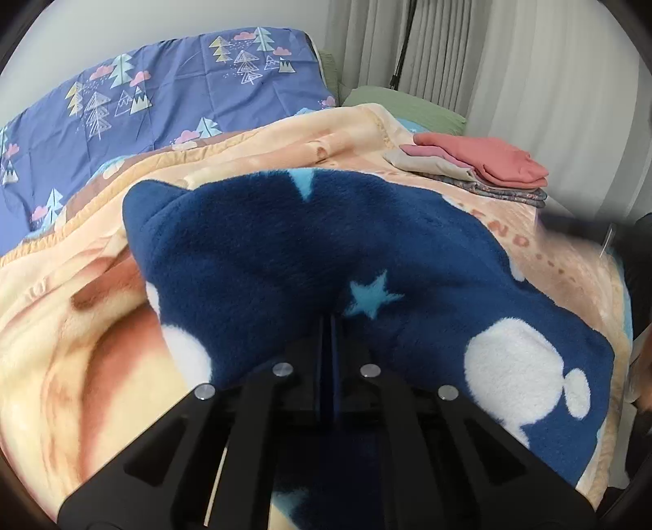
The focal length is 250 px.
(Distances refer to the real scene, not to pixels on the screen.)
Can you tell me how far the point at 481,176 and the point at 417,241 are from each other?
0.941 ft

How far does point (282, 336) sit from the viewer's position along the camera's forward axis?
0.347ft

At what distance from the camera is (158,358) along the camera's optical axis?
0.138 meters

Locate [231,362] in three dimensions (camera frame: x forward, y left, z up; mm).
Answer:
(95, 41, -43)

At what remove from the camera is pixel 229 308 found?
10.2 centimetres

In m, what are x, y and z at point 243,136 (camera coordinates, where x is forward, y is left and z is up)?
(0.500, 0.190, 0.279)

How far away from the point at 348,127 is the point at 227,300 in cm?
55.6

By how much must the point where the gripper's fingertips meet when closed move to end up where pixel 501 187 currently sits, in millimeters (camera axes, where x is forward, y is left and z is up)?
(189, -278, 151)

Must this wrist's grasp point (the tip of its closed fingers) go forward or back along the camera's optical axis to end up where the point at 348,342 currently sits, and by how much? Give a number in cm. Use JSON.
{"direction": "back", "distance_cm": 3.5}

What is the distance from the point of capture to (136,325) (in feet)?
0.493

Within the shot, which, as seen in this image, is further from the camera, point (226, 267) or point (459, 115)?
point (459, 115)

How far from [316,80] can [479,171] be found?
2.980 ft

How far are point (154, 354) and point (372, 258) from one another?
161 millimetres

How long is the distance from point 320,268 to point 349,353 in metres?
0.044

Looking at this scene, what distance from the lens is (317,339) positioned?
0.099m

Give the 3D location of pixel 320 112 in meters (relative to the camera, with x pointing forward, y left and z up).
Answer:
(0.534, 0.015, 0.355)

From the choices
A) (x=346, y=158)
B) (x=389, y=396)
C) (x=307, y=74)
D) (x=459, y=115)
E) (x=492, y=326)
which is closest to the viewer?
(x=389, y=396)

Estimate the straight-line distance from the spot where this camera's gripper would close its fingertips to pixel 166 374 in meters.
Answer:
0.116

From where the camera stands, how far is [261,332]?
10.3 centimetres

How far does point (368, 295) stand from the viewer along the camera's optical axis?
11.8 cm

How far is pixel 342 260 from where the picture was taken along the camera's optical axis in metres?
0.120

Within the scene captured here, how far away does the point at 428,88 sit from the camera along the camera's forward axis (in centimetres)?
84.5

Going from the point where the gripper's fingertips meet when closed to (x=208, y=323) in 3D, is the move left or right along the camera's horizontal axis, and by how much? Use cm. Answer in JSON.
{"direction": "left", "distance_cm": 5.2}

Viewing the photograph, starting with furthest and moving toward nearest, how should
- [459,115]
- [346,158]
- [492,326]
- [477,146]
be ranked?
[459,115]
[346,158]
[477,146]
[492,326]

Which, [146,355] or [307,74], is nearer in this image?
[146,355]

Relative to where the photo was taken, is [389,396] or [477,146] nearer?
[389,396]

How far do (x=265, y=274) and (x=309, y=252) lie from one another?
0.023 meters
